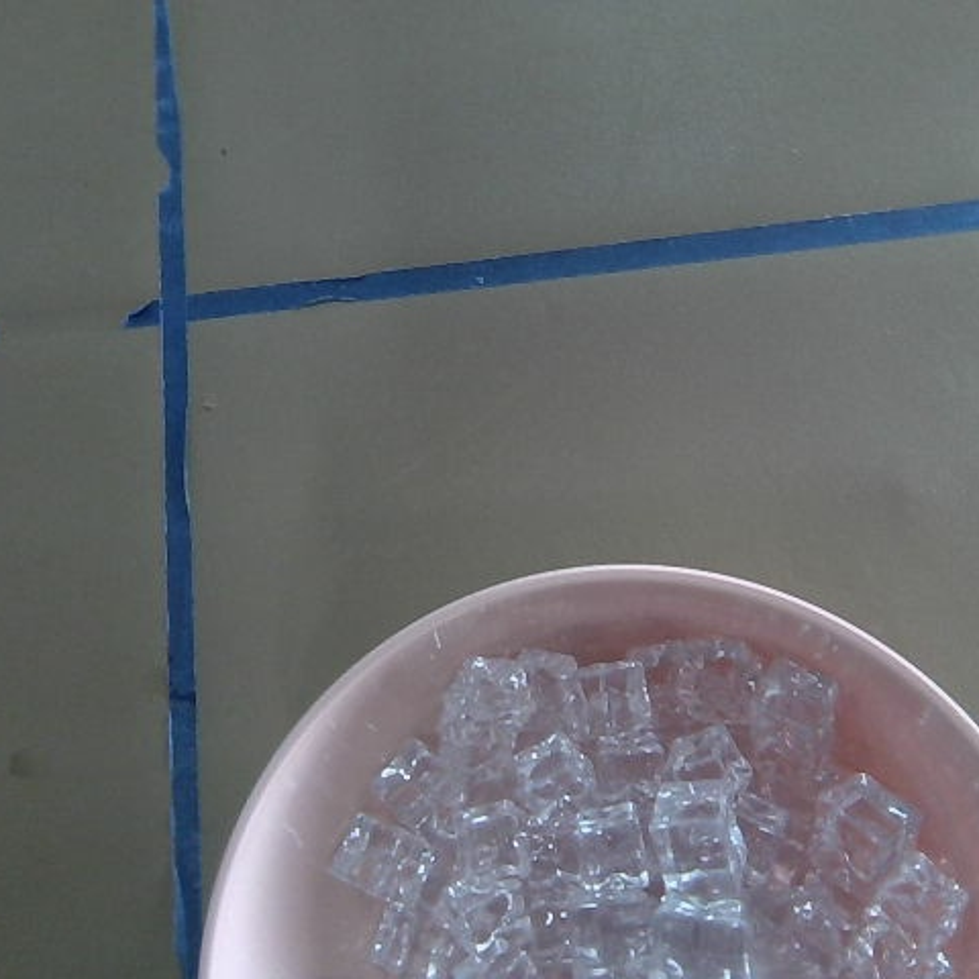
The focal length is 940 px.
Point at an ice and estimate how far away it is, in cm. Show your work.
Pixel: (867, 827)
Endpoints: (824, 877), (888, 793)
Span in the image = sqrt((888 - 824)^2 + (877 - 793)^2) = 106 px
Real span: about 3.0 cm
Distance from the camera = focal length * real span / span in the image = 940 * 3.0 / 106 = 26.6 cm
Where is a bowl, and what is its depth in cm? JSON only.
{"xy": [282, 918], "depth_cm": 25.2}
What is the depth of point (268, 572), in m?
0.334
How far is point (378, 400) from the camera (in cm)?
33.6
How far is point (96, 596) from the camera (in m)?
0.340
